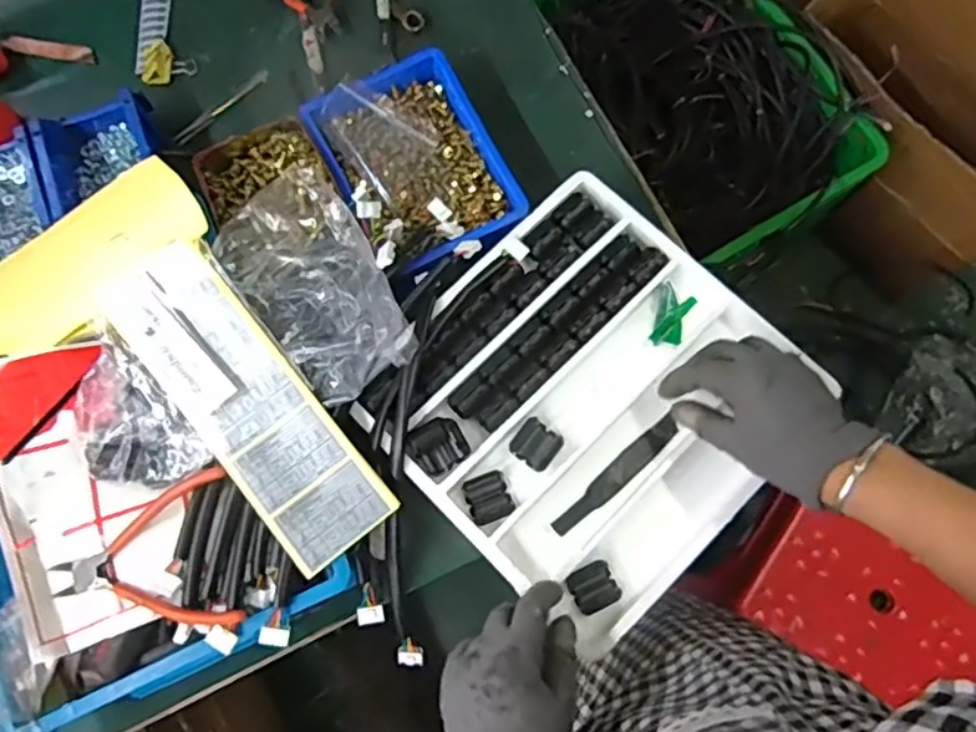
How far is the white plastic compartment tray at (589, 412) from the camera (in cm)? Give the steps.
Edge pixels: (716, 276), (470, 543)
Actual size ≈ 30.2 cm
Size in the image = √((716 − 470)² + (543 − 276)²) = 363 px
Focal length ≈ 690 px
Depth = focal length × actual size / size in the image = 690 × 30.2 / 363 = 57.4 cm
